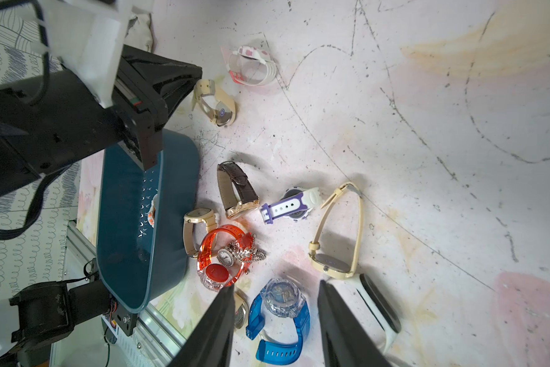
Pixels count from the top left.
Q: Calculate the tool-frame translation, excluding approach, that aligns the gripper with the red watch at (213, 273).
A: left by 7.6 cm, down by 12.5 cm
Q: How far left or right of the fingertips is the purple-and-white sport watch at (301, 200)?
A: right by 2.3 cm
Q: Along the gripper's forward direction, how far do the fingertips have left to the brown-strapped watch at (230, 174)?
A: 14.9 cm
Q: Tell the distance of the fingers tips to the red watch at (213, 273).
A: 18.9 cm
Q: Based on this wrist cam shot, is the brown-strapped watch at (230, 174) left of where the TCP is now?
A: yes
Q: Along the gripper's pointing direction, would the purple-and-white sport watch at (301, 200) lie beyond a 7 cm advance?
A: yes
